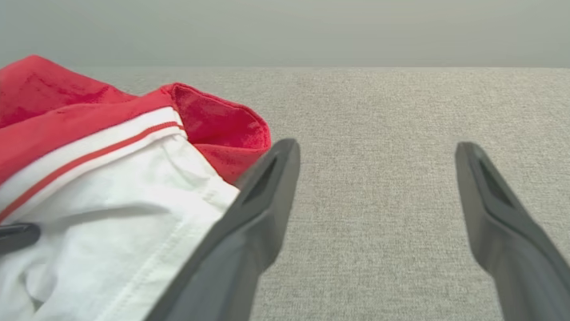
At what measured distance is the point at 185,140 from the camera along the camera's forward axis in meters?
0.228

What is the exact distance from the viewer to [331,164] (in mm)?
277

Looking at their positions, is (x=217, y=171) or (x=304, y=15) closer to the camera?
(x=217, y=171)

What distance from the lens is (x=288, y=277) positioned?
0.216 m

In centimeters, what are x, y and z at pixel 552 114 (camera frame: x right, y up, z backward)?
(23.2, 3.8, -30.4)

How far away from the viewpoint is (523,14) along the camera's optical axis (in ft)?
1.721

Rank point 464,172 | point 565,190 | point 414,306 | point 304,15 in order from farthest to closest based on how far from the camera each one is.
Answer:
point 304,15 → point 565,190 → point 414,306 → point 464,172

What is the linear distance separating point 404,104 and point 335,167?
4.14 inches

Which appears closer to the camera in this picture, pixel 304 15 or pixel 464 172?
pixel 464 172

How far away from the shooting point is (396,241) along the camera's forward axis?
0.221 meters

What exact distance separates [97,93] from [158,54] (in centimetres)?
46.6

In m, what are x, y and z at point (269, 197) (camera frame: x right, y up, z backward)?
(-0.003, -0.008, -0.089)

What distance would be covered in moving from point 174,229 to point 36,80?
129 mm

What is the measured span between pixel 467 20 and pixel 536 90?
264mm

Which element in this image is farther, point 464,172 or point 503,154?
point 503,154

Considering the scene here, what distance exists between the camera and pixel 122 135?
0.218 metres

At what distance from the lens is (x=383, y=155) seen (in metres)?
0.280

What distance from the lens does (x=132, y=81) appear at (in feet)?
1.371

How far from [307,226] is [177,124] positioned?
0.303ft

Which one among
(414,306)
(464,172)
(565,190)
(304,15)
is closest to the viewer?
(464,172)

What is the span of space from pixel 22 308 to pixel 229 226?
186 mm

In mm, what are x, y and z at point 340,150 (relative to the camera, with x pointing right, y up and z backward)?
(41, 7, -289)

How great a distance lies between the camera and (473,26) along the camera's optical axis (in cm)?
55.3
